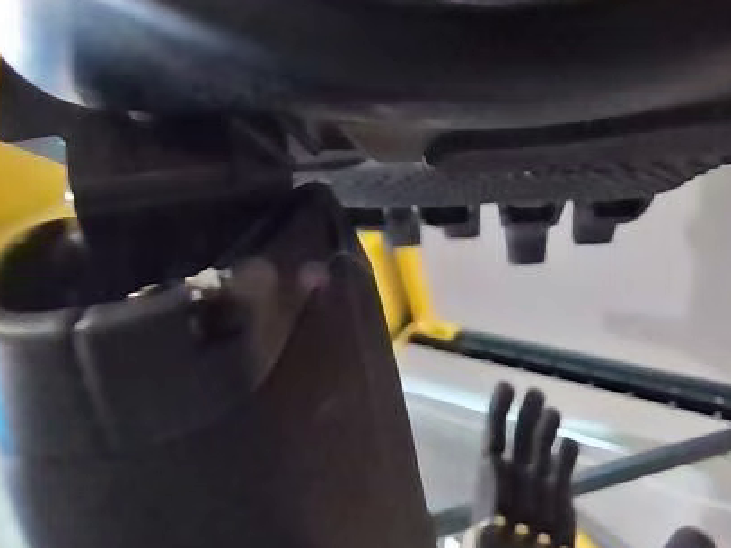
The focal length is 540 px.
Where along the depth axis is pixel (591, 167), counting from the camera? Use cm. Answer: 6.9
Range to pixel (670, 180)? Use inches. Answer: 2.8
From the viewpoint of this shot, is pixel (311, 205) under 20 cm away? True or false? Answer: true
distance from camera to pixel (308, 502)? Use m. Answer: 0.076
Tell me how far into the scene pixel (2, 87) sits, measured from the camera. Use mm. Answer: 74
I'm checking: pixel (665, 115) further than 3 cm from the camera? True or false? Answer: true
